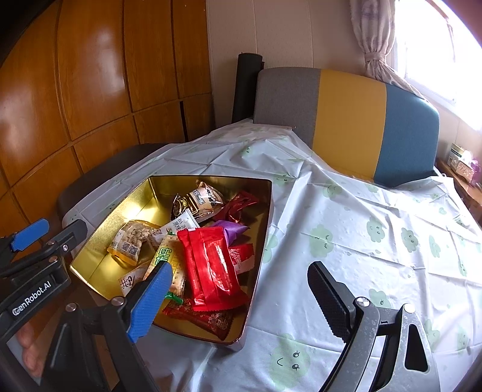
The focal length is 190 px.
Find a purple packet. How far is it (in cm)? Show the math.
Pixel: (233, 229)
Endpoints: (223, 220), (237, 236)
Size in the image = √((237 - 223)² + (236 - 220)²) = 21 px
True size ≈ 3.1 cm
Depth = focal length × true size / size in the image = 190 × 3.1 / 21 = 28.0 cm
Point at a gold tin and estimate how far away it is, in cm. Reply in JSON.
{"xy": [149, 202], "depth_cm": 38.6}
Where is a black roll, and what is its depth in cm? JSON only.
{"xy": [250, 64], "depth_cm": 92.5}
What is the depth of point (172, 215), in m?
0.309
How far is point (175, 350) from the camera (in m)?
0.159
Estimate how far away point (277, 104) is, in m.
0.900
